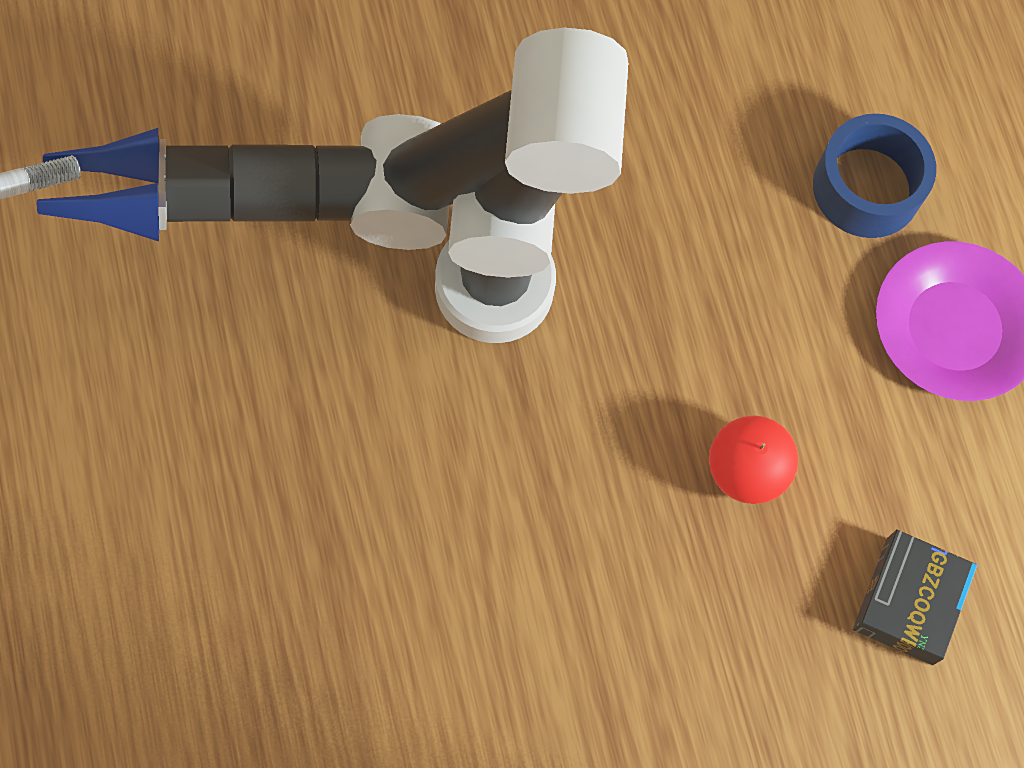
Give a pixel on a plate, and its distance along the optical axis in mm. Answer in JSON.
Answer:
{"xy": [955, 320], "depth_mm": 1461}

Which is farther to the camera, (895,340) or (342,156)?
(895,340)

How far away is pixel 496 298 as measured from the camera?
139.3 cm

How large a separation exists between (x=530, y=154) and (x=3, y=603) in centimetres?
57.4

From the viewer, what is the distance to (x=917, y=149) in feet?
4.811

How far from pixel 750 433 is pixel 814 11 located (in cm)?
44.0

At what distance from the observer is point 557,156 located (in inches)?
43.83

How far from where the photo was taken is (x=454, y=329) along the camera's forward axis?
143.8 cm

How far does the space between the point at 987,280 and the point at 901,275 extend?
0.253 feet

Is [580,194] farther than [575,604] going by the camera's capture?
Yes

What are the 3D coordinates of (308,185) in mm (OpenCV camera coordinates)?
(-159, -156, 1330)

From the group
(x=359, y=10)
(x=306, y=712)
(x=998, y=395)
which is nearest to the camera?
(x=306, y=712)

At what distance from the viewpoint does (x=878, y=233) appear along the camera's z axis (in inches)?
58.16

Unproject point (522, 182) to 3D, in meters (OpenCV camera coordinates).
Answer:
(0.007, -0.137, 1.154)

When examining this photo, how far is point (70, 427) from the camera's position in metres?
1.392

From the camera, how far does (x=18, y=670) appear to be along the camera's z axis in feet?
4.353

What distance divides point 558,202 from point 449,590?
356 mm

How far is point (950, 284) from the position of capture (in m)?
1.471
